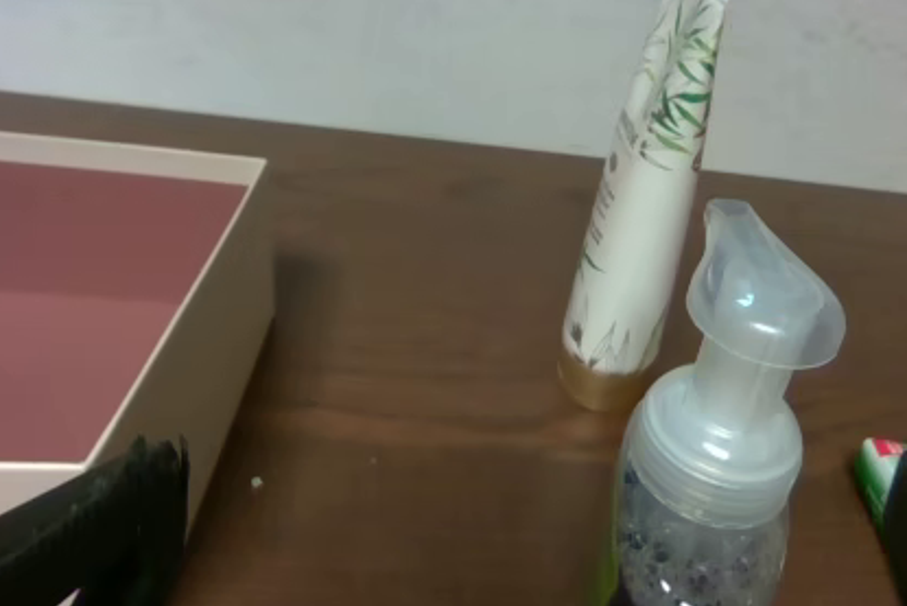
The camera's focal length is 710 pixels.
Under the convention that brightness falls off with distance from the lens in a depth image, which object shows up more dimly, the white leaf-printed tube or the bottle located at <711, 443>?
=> the white leaf-printed tube
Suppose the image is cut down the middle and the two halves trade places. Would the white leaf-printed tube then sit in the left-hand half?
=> yes
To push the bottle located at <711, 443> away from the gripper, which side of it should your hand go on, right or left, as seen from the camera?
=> left
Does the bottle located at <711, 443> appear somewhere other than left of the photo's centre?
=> yes
